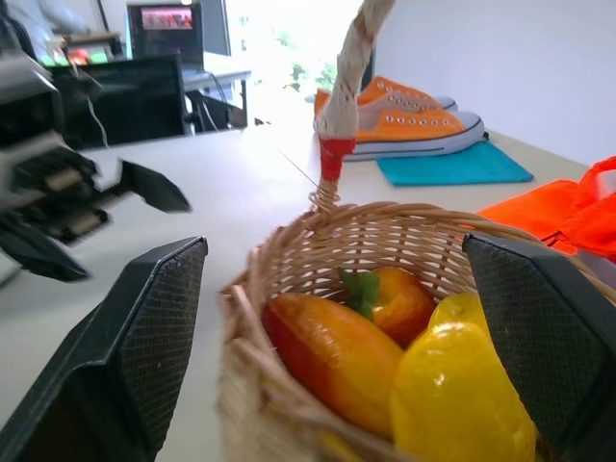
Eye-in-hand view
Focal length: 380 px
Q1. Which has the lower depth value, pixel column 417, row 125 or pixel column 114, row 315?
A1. Pixel column 114, row 315

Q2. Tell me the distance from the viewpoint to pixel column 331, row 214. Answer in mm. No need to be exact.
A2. 247 mm

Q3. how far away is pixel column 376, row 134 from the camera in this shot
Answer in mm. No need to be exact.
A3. 595 mm

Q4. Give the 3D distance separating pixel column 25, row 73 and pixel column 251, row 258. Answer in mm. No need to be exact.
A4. 167 mm

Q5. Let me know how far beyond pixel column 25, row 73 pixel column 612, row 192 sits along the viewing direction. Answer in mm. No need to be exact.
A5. 115 mm

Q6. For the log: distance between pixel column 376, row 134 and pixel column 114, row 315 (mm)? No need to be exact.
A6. 576 mm

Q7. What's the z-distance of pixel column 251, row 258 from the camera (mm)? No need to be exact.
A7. 204 mm

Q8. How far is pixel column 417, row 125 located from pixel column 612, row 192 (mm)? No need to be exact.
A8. 326 mm

